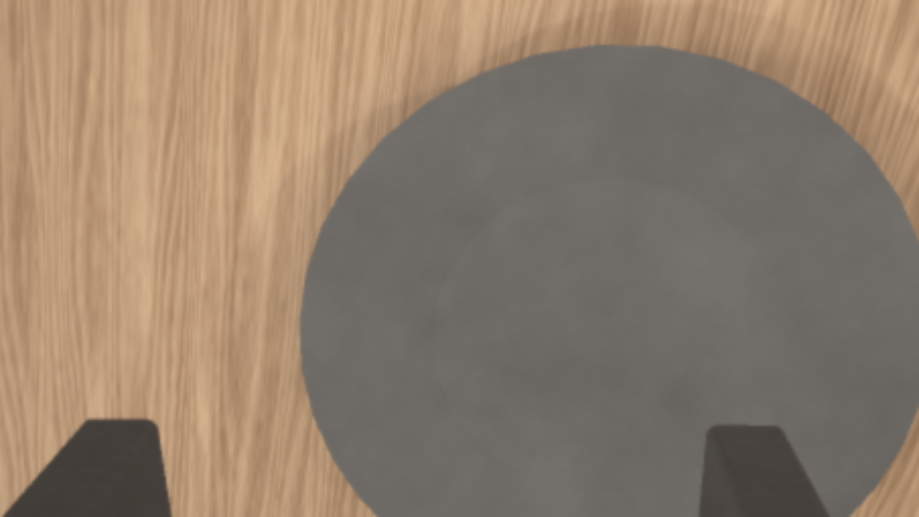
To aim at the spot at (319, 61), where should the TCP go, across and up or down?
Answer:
left: 0.061 metres; up: 0.024 metres
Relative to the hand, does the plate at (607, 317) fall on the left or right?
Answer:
right
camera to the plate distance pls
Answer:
0.324 metres
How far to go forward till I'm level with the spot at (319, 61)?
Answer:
0.214 metres
